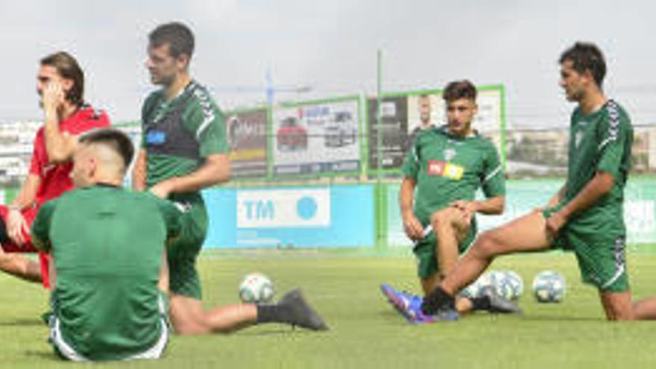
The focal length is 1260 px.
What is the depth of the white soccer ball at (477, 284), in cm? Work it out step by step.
Opposite edges: (460, 295), (490, 271)
Physical size ~ 33.0 cm
Size in the image = sqrt((490 - 460)**2 + (295 - 271)**2) = 38 px
Depth = focal length * physical size / size in the image = 1260 * 33.0 / 38 = 1094.2 cm
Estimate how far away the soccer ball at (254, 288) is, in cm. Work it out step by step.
Opposite edges: (238, 287), (274, 287)
Physical size ~ 34.2 cm
Size in the image = 274 - 238 = 36 px
Depth = focal length * physical size / size in the image = 1260 * 34.2 / 36 = 1197.0 cm
